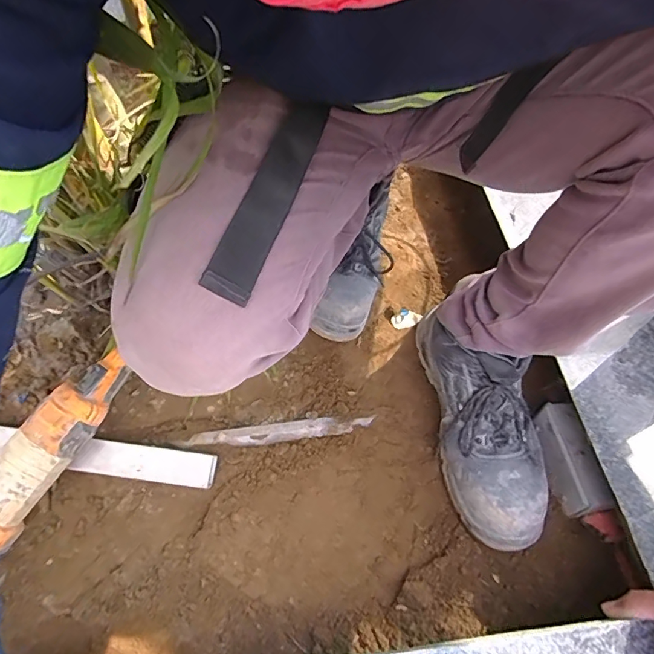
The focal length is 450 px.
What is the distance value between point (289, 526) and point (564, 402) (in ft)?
1.174

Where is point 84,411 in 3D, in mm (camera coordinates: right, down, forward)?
(-269, 94, 500)

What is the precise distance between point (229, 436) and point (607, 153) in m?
0.486

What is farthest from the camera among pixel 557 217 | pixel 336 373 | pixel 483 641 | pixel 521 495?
pixel 336 373

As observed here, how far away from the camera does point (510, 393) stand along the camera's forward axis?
478 millimetres

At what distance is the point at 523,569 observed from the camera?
1.579 ft

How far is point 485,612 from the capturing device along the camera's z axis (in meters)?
0.462

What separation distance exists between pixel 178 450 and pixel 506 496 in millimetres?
377

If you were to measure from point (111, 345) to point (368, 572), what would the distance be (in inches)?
15.46

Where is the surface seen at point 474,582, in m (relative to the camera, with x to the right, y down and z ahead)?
(0.155, 0.270, 0.475)

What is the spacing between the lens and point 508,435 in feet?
1.642

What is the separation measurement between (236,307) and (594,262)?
0.235 m

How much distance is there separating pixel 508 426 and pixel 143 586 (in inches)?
16.99

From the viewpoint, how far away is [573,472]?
1.615ft

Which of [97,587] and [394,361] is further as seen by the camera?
[394,361]

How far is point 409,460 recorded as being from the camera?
0.567 m

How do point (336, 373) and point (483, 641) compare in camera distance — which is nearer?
point (483, 641)

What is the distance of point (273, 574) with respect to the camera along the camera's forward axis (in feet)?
1.626

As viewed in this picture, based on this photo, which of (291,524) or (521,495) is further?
(291,524)

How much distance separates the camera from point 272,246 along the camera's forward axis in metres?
0.303

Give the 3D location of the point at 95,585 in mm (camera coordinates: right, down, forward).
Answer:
(-249, 278, 484)

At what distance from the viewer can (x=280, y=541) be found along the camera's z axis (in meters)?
0.514

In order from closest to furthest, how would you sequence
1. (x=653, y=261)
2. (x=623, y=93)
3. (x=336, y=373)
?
(x=623, y=93) < (x=653, y=261) < (x=336, y=373)
